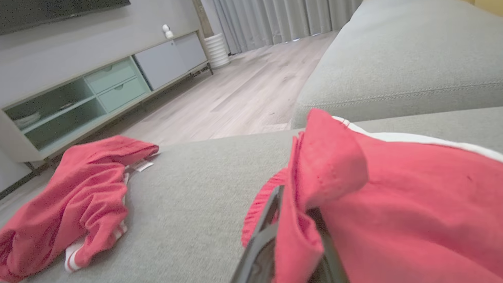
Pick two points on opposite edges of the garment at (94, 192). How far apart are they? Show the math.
Actual size ≈ 23.8 cm
Opposite edges: (21, 280), (138, 140)
Size in the image = √((138 - 21)² + (280 - 140)²) = 182 px
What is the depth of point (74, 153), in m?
0.360
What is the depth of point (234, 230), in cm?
22.3
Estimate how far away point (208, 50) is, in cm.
294.3
